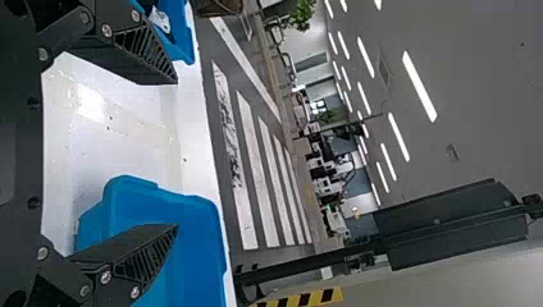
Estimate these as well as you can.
Along the camera's viewing axis, the point at (147, 96) is 0.53 meters out.
The point at (59, 147) appears at a camera distance of 0.33 meters.
Between the point at (434, 140) and the point at (489, 113), the object deeper in the scene is the point at (434, 140).
